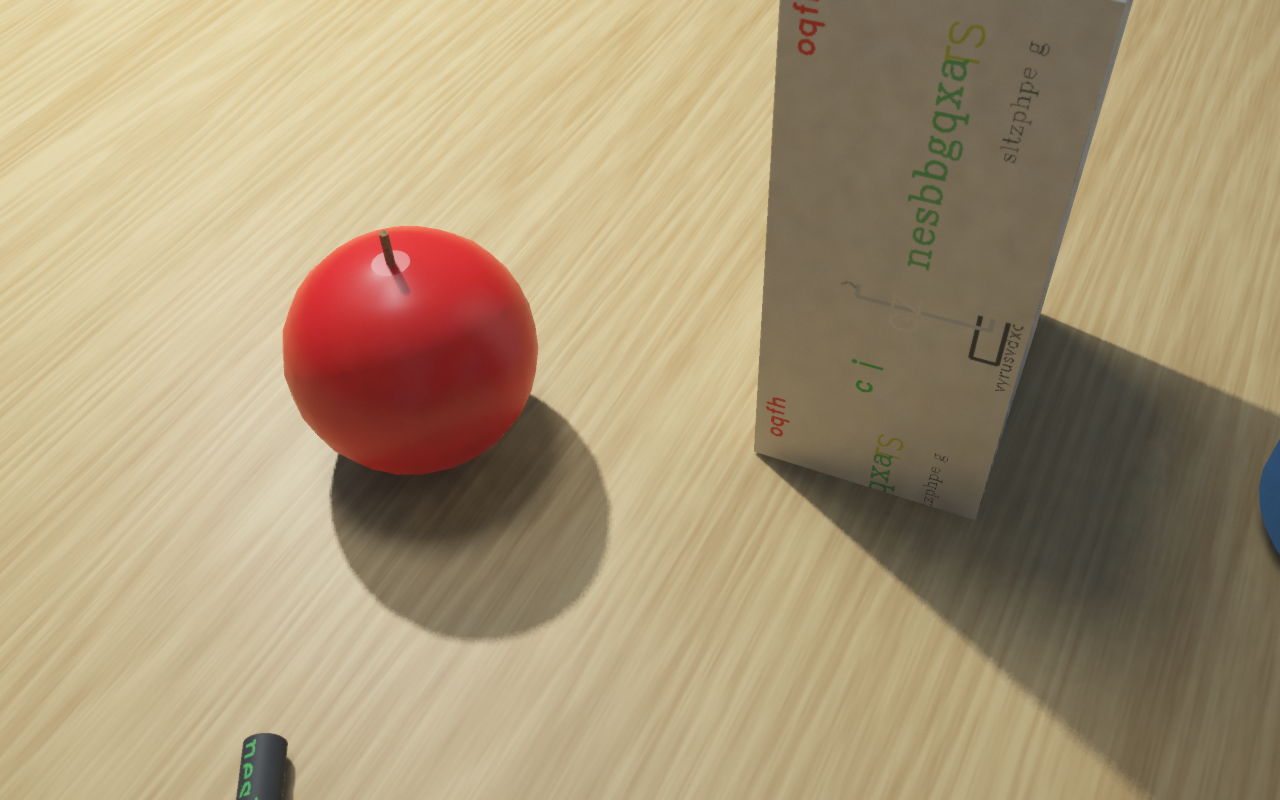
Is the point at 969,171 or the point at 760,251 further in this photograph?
the point at 760,251

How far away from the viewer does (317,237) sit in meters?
0.427

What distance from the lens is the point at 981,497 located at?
0.325m

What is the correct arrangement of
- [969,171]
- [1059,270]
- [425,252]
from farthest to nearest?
[1059,270], [425,252], [969,171]

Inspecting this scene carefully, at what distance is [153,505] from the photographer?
34.7 cm

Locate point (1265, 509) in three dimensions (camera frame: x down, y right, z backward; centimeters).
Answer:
(3.0, 16.9, -32.2)

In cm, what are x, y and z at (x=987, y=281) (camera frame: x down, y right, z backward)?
(-2.7, 8.0, -27.3)

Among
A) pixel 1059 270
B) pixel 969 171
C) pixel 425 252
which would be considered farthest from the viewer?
pixel 1059 270

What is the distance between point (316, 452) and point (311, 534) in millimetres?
31

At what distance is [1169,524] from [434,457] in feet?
0.669

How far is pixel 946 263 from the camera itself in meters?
0.274

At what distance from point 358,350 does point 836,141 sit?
0.131m

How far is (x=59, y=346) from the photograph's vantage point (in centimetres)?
39.4

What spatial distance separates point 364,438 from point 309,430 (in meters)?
0.057

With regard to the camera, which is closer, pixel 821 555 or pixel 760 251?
pixel 821 555

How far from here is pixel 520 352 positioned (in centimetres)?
32.6

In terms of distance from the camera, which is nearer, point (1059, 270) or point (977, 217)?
point (977, 217)

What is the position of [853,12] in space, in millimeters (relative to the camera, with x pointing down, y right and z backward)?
(-78, 43, -240)

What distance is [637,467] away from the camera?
1.150 feet

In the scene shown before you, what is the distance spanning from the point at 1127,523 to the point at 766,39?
0.882 ft

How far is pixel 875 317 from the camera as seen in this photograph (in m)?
0.295

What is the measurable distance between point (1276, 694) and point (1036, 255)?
13.0 centimetres

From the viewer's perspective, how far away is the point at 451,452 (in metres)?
0.324
